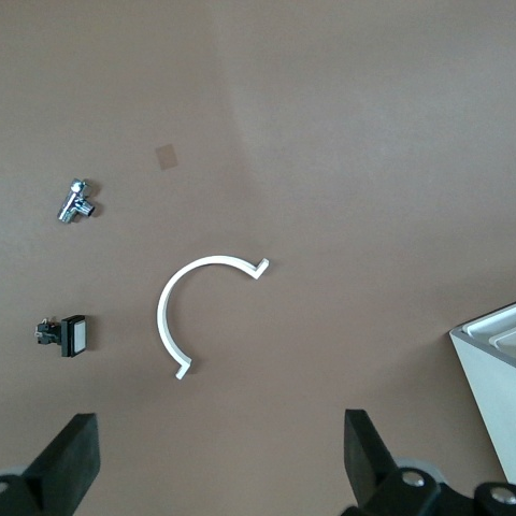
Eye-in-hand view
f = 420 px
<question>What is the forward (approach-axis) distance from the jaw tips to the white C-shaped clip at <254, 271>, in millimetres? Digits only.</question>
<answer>388</answer>
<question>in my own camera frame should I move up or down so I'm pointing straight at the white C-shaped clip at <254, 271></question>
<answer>up</answer>
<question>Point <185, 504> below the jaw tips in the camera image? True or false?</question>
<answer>true</answer>
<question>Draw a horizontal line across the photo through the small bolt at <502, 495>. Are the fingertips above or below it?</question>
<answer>above</answer>
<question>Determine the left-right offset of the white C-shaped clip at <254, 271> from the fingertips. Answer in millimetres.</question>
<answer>16 right</answer>
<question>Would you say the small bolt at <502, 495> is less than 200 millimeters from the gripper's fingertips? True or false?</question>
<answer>true</answer>
